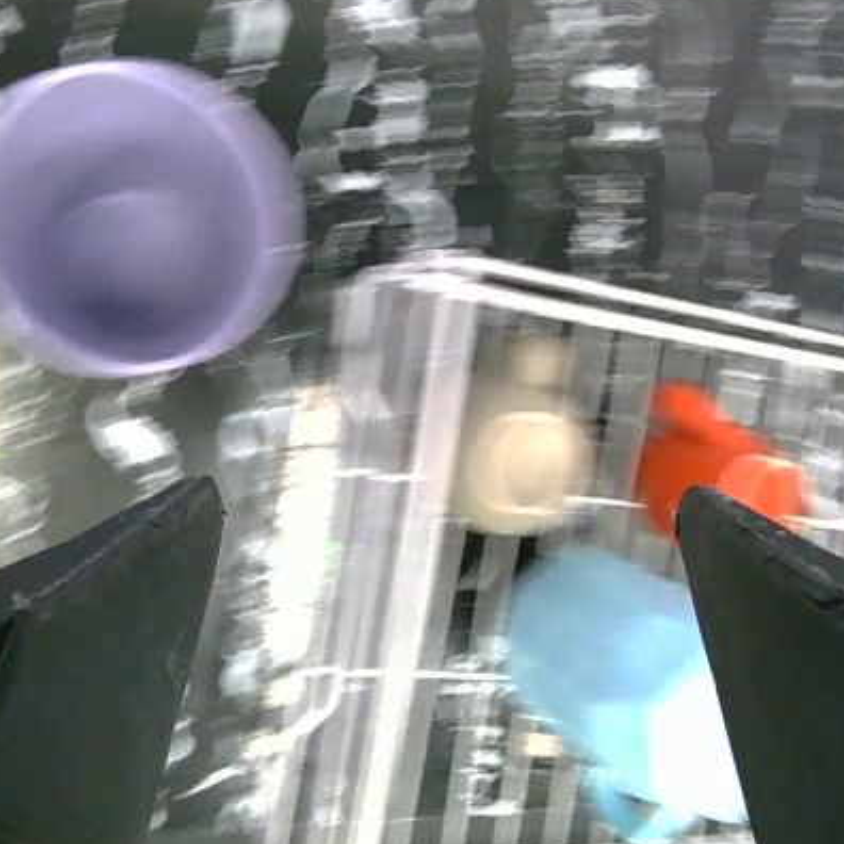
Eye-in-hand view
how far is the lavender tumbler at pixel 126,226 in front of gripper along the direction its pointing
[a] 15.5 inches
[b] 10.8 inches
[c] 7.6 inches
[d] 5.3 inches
[c]
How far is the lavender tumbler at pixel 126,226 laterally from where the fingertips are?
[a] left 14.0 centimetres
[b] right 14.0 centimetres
[a]
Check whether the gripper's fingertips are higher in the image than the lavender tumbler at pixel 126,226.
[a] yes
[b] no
[b]
